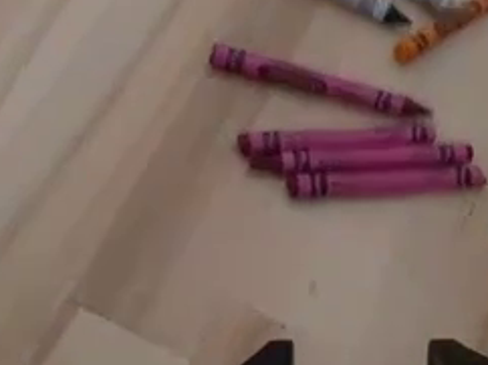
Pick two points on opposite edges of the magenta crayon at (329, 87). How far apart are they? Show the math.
Real size ~ 8.9 cm
Edges: (210, 54), (426, 114)
Size in the image = sqrt((426 - 210)**2 + (114 - 54)**2) = 224 px
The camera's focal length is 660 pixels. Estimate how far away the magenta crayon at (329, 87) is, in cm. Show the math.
Depth = focal length * real size / size in the image = 660 * 8.9 / 224 = 26.2 cm
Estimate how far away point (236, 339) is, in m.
0.227
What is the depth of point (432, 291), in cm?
25.1
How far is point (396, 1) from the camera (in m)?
0.287
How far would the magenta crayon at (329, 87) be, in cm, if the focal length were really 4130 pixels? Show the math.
Depth = focal length * real size / size in the image = 4130 * 8.9 / 224 = 164.1 cm
